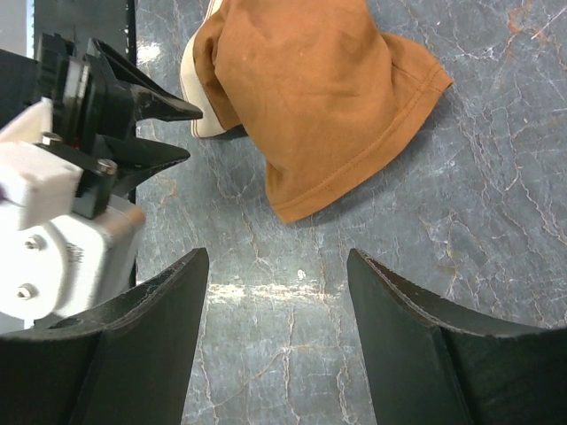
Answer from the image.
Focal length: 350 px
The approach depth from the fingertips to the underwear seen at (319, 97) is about 102 millimeters.
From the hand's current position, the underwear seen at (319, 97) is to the right.
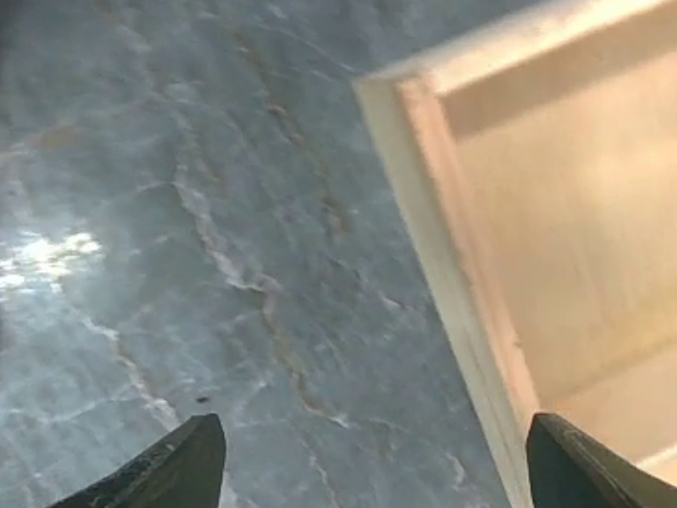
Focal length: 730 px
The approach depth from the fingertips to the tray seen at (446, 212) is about 38 millimeters.
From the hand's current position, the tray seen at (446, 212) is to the right.
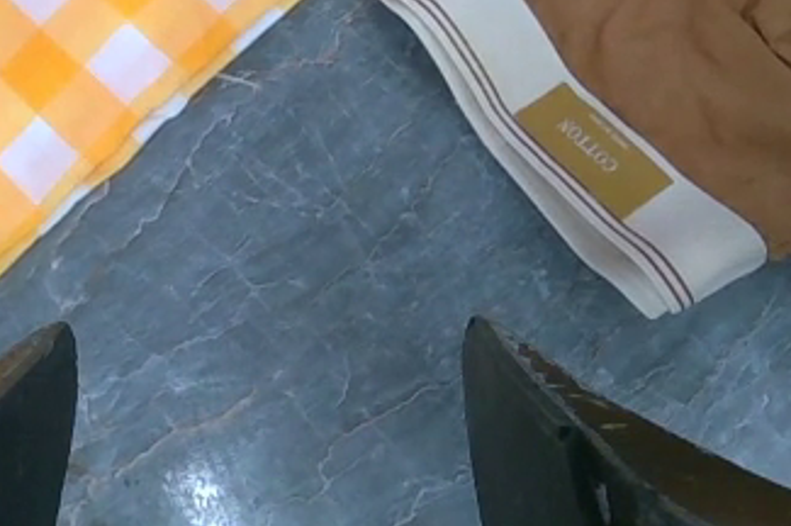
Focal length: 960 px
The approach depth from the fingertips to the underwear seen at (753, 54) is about 187 millimeters.
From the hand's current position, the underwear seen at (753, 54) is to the right.
